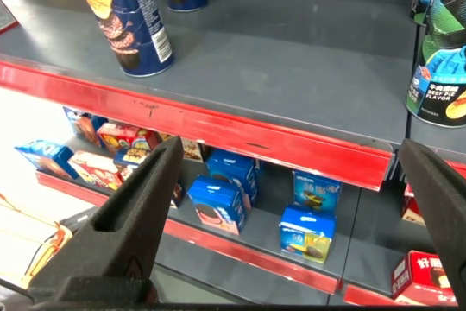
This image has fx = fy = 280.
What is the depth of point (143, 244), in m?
0.083
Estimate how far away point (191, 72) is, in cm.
33.8
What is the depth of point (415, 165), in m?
0.109
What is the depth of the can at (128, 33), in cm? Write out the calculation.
True span ≈ 6.1 cm
Opposite edges: (110, 43), (160, 18)
Span in the image = √((160 − 110)² + (43 − 18)²) = 56 px
Distance = focal length × true span / span in the image = 280 × 6.1 / 56 = 30.5 cm
